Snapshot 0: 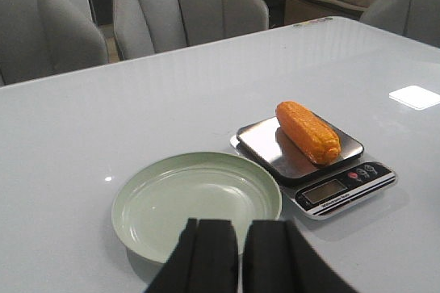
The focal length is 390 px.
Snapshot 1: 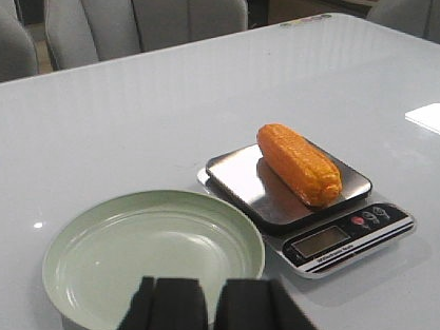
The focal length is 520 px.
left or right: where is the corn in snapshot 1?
right
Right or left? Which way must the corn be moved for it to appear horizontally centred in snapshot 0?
left
